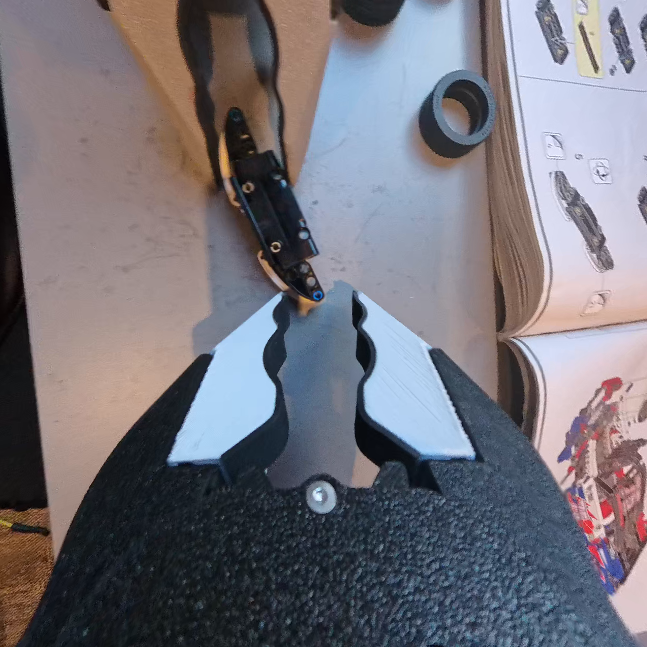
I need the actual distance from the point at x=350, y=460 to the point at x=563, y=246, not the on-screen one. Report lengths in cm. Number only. 17.7
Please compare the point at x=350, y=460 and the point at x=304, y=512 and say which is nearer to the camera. point at x=304, y=512
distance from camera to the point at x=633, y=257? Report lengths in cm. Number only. 16.6
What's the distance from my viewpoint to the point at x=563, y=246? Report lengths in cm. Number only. 15.4
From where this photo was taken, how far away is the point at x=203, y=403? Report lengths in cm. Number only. 7.5
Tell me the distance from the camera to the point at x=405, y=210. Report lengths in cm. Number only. 16.9
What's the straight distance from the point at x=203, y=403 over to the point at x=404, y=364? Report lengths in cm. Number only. 6.2
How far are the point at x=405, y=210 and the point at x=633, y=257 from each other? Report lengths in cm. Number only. 14.1
